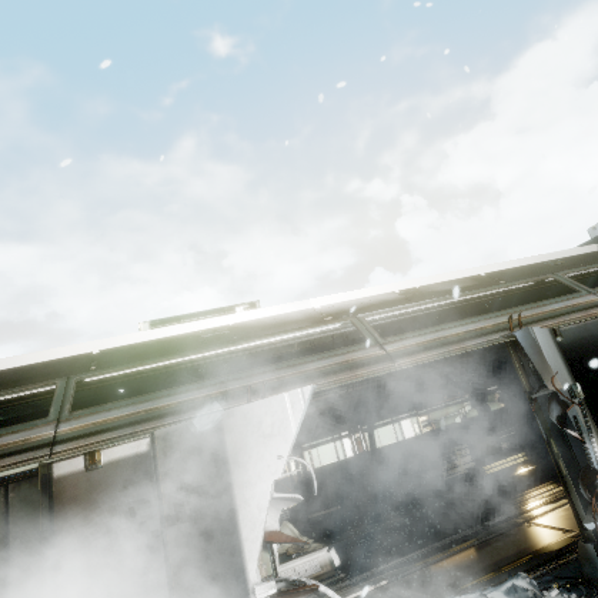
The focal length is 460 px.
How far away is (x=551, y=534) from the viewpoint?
27.8 ft

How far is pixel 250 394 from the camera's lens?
501cm

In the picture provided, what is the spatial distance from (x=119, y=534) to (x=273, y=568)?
1380 millimetres

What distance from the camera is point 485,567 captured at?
26.2 ft

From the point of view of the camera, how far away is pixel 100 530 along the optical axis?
4363mm

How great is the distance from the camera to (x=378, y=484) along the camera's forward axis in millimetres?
12949

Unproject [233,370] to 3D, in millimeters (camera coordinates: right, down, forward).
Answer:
(-1347, 1463, 9991)

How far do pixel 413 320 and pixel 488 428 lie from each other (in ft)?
18.1

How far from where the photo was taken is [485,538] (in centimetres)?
928

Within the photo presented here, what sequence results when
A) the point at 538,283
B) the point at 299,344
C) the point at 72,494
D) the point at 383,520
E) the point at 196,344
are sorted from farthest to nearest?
the point at 383,520, the point at 299,344, the point at 538,283, the point at 196,344, the point at 72,494

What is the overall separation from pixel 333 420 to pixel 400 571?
465 centimetres

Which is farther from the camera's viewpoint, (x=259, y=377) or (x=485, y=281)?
(x=485, y=281)

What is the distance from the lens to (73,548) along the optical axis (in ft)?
14.1

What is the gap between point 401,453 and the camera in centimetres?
1331

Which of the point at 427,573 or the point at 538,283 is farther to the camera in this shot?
the point at 427,573

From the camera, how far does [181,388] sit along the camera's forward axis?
527 centimetres

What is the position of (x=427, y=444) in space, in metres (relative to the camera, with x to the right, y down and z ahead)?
(3.73, 4.12, 13.49)

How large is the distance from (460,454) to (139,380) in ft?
30.6

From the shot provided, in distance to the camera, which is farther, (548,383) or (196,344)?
(196,344)

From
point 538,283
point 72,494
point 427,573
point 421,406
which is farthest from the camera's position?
point 421,406

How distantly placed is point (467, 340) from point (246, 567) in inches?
139

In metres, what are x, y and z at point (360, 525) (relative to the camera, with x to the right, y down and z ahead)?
(1.47, 5.20, 11.26)

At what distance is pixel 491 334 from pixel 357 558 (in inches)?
265
